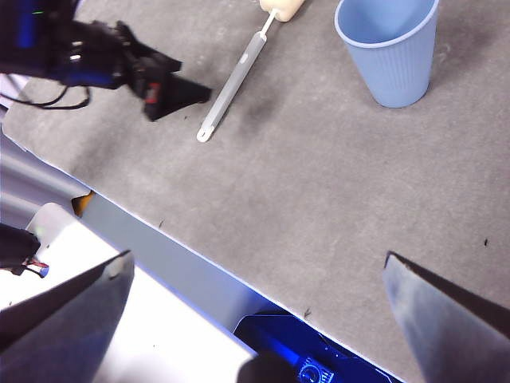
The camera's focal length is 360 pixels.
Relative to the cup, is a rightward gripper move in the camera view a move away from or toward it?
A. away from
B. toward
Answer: B.
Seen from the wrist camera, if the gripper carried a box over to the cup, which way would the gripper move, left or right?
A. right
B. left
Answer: A.
